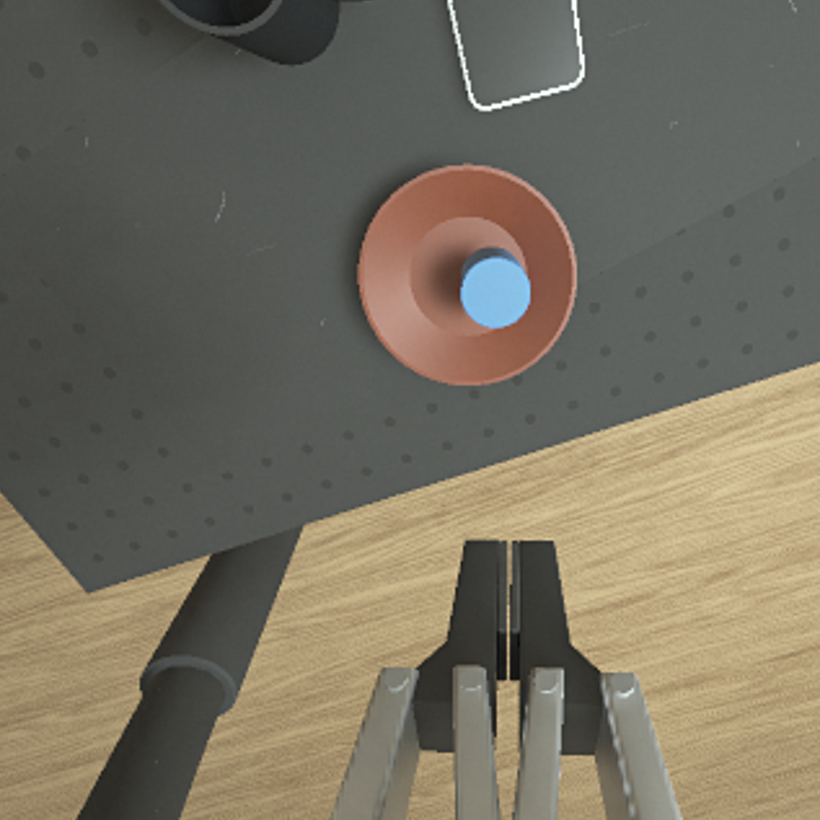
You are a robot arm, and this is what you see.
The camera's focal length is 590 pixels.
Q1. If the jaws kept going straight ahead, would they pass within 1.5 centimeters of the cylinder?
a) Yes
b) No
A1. b) No

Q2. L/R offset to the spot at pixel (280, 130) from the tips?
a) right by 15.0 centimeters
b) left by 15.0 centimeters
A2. b) left by 15.0 centimeters

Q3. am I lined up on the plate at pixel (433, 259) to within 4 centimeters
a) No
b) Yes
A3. a) No

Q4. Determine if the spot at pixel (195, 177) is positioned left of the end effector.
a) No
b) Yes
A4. b) Yes

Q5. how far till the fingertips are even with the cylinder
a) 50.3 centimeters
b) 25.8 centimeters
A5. b) 25.8 centimeters

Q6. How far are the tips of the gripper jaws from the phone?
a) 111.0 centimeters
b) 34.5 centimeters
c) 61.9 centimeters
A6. b) 34.5 centimeters

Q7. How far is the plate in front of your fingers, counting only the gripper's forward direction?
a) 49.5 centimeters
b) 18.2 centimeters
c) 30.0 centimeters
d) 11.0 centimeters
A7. c) 30.0 centimeters

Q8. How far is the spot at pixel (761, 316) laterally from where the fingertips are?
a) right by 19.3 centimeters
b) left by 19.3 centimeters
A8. a) right by 19.3 centimeters

